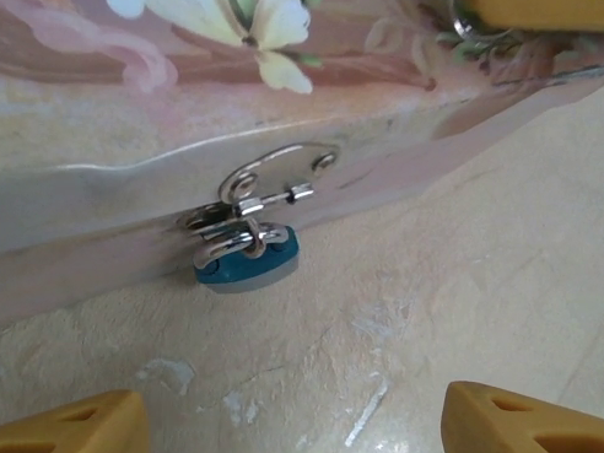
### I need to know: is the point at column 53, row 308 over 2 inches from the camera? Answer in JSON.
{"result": true}

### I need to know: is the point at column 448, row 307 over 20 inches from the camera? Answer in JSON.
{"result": false}

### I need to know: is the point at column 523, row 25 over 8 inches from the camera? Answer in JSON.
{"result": false}

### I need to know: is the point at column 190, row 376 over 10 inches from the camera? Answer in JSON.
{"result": false}

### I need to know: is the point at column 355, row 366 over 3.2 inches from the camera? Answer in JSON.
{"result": true}

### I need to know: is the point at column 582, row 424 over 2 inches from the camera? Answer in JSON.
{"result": true}

